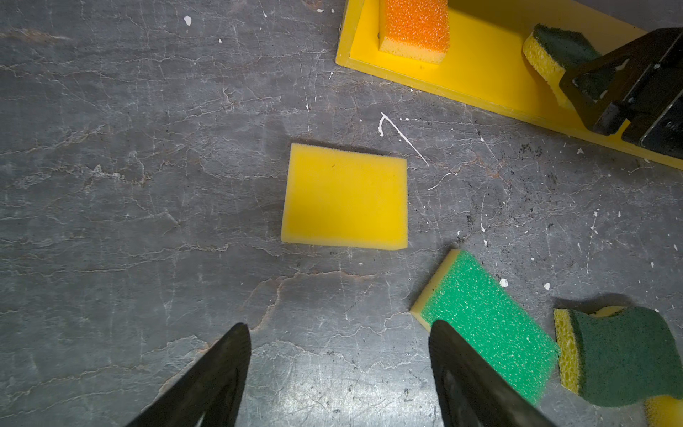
the bright green rectangular sponge located at (463, 297) forward distance from tips along the approach axis	83 millimetres
shift to point the fingers at the orange sponge located at (413, 21)	Right: 77 millimetres / up: 133 millimetres
the yellow foam sponge located at (347, 190) forward offset from the fingertips along the approach axis	110 millimetres
the bright green rectangular sponge located at (463, 297) L/R of the jaws	Right
finger alignment to the yellow foam sponge located at (347, 190)	Right: 7 millimetres / up: 12 millimetres
the orange sponge located at (413, 21) distance along gripper axis	229 millimetres
